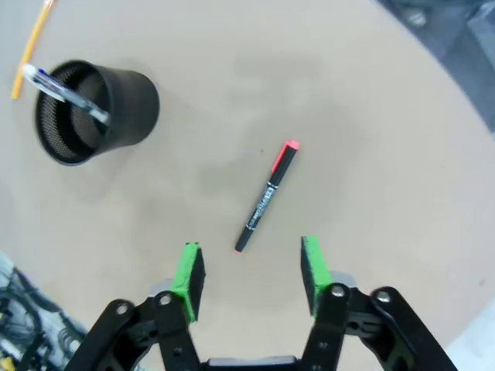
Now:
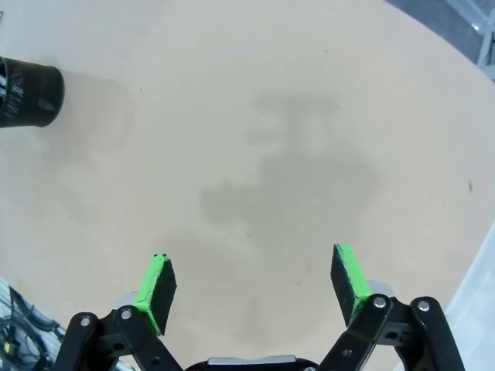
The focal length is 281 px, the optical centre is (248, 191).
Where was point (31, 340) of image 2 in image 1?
[29, 315]
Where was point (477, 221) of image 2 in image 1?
[475, 306]
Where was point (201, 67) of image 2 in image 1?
[331, 150]
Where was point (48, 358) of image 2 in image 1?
[45, 335]
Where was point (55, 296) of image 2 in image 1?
[94, 309]
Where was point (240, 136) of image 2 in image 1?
[345, 224]
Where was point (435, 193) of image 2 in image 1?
[457, 286]
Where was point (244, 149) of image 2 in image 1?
[344, 235]
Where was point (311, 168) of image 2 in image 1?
[386, 258]
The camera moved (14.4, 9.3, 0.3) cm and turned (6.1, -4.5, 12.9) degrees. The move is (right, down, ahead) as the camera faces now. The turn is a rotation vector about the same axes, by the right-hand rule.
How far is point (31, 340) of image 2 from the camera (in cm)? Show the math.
In image 1: (29, 315)
Lens distortion: too large to triangulate
Estimated depth ≈ 51.9 cm
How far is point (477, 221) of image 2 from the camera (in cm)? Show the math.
In image 1: (475, 306)
Lens distortion: too large to triangulate
Estimated depth ≈ 27.6 cm
